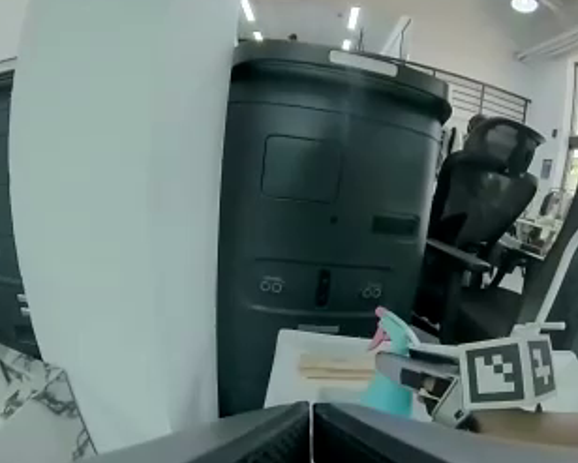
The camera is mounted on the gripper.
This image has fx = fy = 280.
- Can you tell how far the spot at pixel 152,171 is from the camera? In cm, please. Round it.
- The depth is 27 cm.
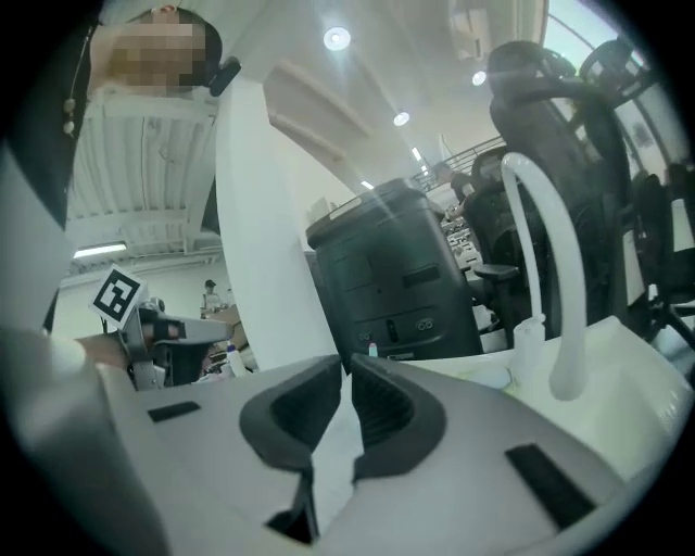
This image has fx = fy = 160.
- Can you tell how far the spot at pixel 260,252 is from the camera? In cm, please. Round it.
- The depth is 48 cm.
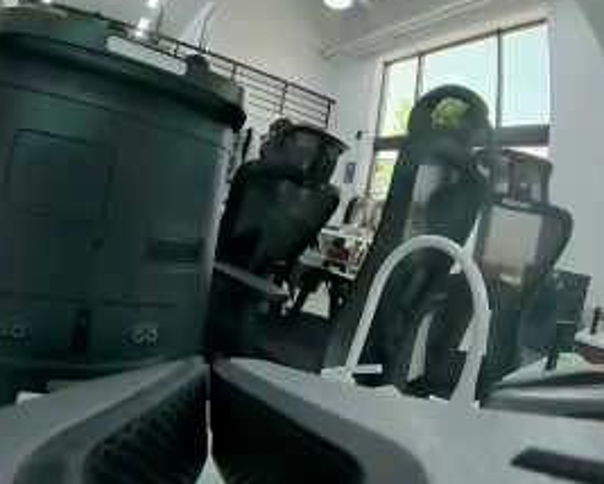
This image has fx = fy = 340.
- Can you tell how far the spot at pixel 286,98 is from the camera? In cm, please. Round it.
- The depth is 588 cm.
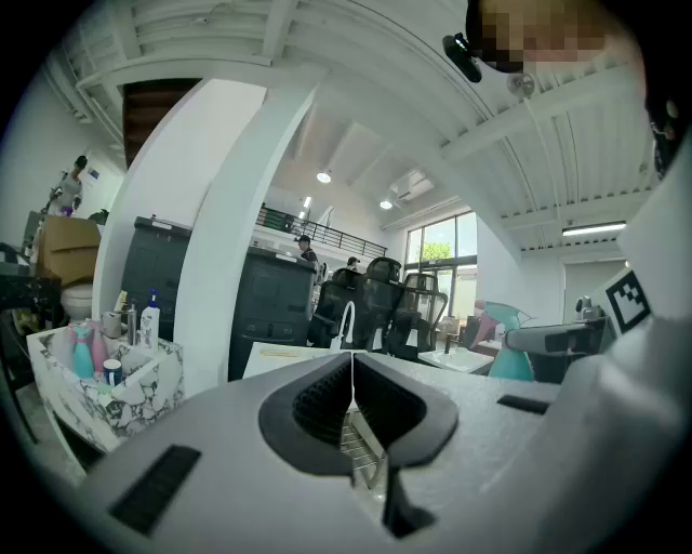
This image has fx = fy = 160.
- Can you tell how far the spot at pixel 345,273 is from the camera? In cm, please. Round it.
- The depth is 148 cm.
